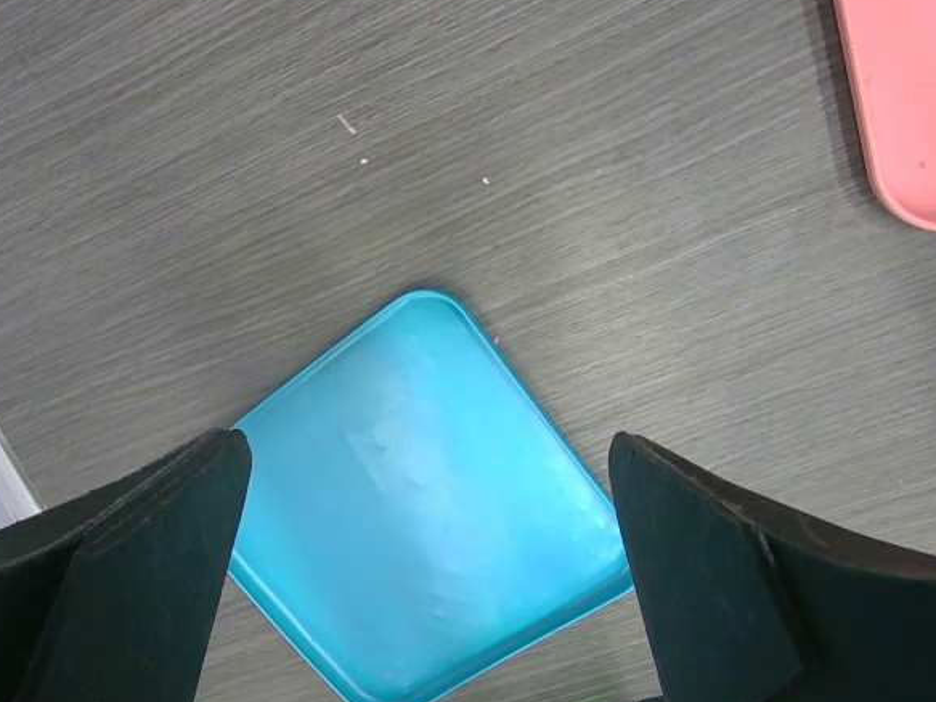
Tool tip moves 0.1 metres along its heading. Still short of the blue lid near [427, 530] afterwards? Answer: No.
